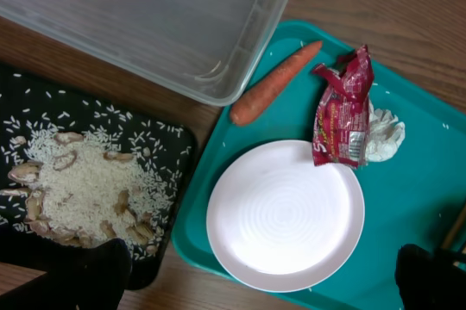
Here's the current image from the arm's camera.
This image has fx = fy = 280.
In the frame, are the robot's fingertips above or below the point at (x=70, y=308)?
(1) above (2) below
(1)
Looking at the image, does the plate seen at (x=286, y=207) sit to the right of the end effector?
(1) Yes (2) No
(1)
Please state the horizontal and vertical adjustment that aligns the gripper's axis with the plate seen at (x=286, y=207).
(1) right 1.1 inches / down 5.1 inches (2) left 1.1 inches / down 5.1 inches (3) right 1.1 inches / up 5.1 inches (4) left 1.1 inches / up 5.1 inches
(1)
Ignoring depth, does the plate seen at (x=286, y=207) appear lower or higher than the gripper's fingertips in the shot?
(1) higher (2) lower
(1)
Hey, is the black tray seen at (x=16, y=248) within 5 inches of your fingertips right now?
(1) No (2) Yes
(1)
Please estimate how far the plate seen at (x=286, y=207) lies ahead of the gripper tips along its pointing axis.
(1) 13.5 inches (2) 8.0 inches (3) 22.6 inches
(2)
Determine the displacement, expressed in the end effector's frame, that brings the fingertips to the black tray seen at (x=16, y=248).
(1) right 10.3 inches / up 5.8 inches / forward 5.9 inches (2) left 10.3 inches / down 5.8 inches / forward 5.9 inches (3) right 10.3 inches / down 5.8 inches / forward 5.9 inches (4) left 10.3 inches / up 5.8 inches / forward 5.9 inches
(2)
